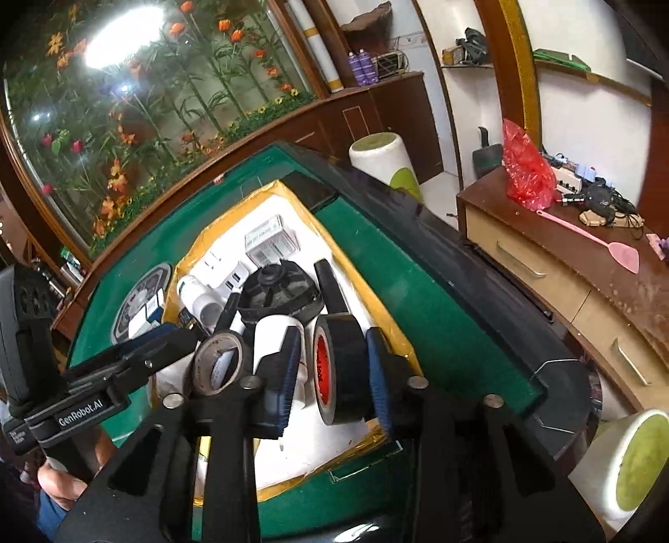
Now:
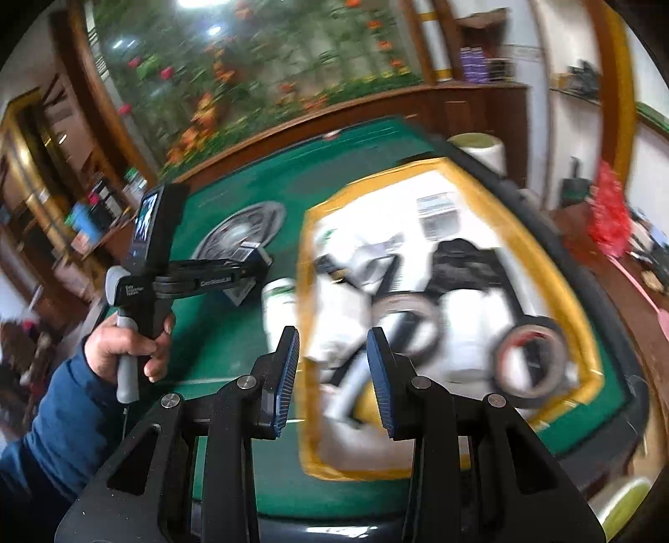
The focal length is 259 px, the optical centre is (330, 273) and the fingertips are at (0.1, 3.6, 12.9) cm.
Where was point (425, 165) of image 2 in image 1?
[263, 192]
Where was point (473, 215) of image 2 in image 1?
[307, 230]
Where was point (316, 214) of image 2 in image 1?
[183, 269]
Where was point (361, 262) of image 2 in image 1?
[200, 310]
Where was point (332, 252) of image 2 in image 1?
[185, 305]
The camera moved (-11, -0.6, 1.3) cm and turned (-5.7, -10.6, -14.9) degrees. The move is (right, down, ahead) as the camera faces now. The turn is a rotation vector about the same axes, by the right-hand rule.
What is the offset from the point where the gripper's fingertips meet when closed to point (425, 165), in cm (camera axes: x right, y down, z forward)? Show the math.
Match in image 1: (263, 192)
Lens distortion: too large to triangulate
Depth by eye ~ 27.9 cm
Right of the camera ~ 11.4 cm
Down from the camera ~ -13.1 cm
Offset = (right, down, depth) - fingertips = (11.4, -13.1, 27.9) - (0.1, 3.6, 12.9) = (11.3, -16.7, 15.0) cm
If I closed now, would that point be between the fingertips? no
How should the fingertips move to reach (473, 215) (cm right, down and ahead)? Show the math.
Match in image 1: (307, 230)
Lens distortion: too large to triangulate
Depth by eye ~ 23.1 cm
Right of the camera ~ 14.6 cm
Down from the camera ~ -5.9 cm
Offset = (right, down, depth) - fingertips = (14.6, -5.9, 23.1) - (0.1, 3.6, 12.9) = (14.5, -9.5, 10.2) cm
If I closed now, would that point be between the fingertips? no
